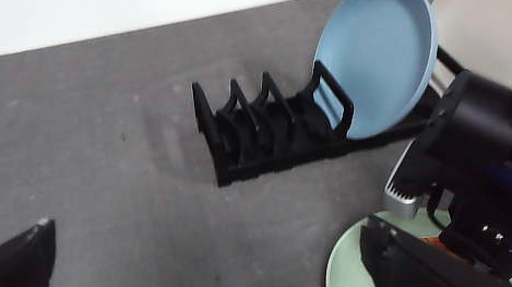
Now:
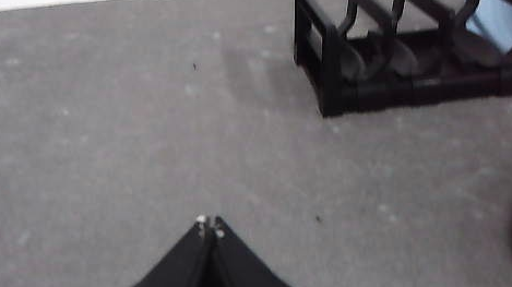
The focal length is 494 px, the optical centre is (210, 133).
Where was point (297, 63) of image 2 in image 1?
[199, 132]
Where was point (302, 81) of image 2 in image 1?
[204, 150]
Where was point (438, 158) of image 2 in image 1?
[288, 219]
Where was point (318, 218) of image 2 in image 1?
[217, 278]
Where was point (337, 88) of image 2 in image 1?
[225, 166]
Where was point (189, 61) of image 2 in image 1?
[118, 131]
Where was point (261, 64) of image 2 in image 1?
[173, 132]
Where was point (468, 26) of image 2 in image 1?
[314, 96]
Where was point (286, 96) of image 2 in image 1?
[193, 167]
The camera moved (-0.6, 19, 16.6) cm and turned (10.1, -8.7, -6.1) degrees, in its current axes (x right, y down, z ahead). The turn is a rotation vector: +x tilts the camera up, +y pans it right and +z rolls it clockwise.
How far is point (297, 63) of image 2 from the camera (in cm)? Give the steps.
Same point in image 1: (199, 132)
Lens distortion: small
Without the rotation = (199, 132) rotated by (-10.1, 8.7, 6.1) degrees = (270, 223)
Disparity in y = 223 − 63 = 160 px
Pixels from centre = 223 − 133 = 90 px
Depth = (focal length × move down − pixels from centre × move ahead) / disparity = (494 × 19 − 90 × 16.6) / 160 = (9386 − 1494) / 160 = 7892 / 160 = 49.3 cm
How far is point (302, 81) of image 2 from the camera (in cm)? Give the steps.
Same point in image 1: (204, 150)
Lens distortion: small
Without the rotation = (204, 150) rotated by (-10.1, 8.7, 6.1) degrees = (274, 243)
Disparity in y = 243 − 81 = 162 px
Pixels from centre = 243 − 133 = 110 px
Depth = (focal length × move down − pixels from centre × move ahead) / disparity = (494 × 19 − 110 × 16.6) / 162 = (9386 − 1826) / 162 = 7560 / 162 = 46.7 cm
